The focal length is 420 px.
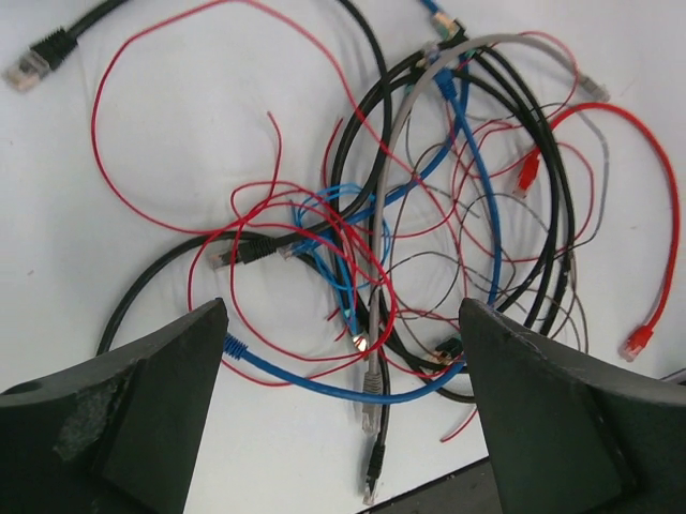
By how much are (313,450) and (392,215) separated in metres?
0.182

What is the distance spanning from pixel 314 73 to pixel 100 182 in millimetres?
162

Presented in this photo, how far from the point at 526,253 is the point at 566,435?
1.045 feet

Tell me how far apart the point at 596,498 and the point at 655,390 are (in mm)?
22

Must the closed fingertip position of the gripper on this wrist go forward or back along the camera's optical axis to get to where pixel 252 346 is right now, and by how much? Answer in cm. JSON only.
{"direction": "forward", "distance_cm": 13.4}

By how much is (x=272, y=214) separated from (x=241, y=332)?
0.082m

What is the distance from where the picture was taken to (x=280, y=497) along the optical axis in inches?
11.38

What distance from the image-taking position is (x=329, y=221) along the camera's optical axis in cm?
27.0

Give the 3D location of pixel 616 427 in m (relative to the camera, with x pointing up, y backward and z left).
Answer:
(-0.026, -0.064, -0.042)

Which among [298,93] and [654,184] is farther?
[654,184]

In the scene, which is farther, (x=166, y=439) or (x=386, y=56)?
(x=386, y=56)

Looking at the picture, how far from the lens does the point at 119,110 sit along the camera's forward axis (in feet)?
0.835

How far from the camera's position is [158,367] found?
9.6 cm

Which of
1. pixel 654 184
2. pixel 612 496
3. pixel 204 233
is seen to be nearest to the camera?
pixel 612 496

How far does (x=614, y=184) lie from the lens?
41.6cm

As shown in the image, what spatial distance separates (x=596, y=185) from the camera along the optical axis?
0.406 meters

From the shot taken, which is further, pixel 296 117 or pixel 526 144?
pixel 526 144

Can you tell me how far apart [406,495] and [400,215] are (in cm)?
22.0

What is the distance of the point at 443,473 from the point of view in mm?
339

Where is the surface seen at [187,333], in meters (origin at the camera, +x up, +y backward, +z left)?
(-0.020, -0.113, 0.043)

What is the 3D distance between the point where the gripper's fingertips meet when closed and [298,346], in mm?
155

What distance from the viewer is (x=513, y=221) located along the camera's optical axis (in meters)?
0.367

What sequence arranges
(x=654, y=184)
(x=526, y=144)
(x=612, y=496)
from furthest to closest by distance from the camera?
(x=654, y=184) → (x=526, y=144) → (x=612, y=496)

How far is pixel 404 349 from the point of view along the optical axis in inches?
12.37

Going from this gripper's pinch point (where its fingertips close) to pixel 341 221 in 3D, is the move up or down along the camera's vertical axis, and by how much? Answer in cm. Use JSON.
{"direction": "up", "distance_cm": 4.3}

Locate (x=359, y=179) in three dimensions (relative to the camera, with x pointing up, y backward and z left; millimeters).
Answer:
(60, -313, -10)

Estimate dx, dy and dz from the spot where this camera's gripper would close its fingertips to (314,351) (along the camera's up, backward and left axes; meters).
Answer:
(-0.048, -0.150, 0.021)
